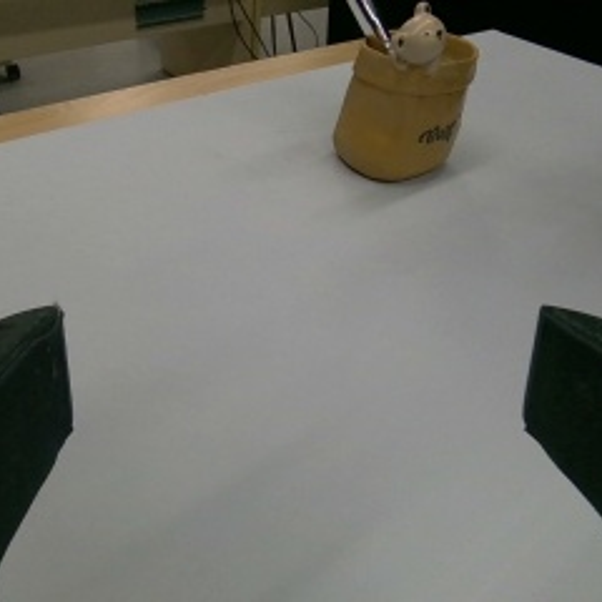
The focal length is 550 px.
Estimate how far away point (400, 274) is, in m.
0.30
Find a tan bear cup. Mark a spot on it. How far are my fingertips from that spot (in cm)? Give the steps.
Where the fingertips would meet: at (288, 337), depth ≈ 11.4 cm
Tan bear cup: at (402, 109), depth ≈ 33.6 cm
Forward = object depth − fingertip depth = 33.6 − 11.4 = 22.2 cm
Right of the fingertips ≈ 9.0 cm
Down from the fingertips ≈ -12.6 cm
Distance = √(forward² + right² + down²) = √(22.2² + 9.0² + (-12.6)²) = 27.1 cm
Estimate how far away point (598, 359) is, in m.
0.08
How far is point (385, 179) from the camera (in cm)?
36.5
